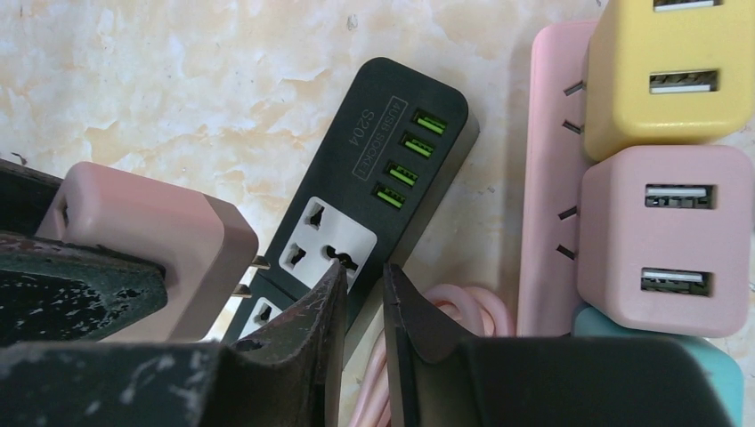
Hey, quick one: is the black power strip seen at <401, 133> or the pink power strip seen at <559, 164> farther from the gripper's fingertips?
The pink power strip.
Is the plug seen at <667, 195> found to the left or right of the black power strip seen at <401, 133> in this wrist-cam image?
Right.
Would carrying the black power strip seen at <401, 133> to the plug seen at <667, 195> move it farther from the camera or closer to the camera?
Closer.
